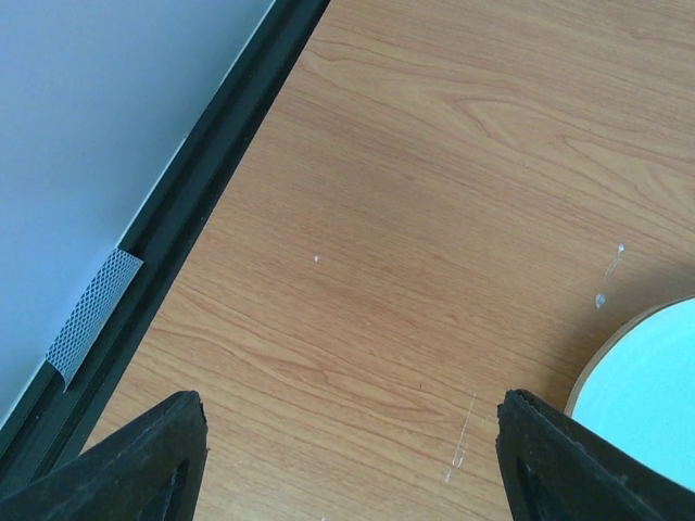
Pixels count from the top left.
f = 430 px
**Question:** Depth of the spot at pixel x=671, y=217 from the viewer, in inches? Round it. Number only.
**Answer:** 10

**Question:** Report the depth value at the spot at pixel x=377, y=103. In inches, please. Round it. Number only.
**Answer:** 11

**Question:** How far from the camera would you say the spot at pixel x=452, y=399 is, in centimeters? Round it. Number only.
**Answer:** 22

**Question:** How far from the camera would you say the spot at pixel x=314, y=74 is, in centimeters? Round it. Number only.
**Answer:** 27

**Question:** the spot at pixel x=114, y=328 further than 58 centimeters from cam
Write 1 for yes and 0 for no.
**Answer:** 0

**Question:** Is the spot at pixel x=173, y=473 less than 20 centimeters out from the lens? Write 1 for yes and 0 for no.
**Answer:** 1

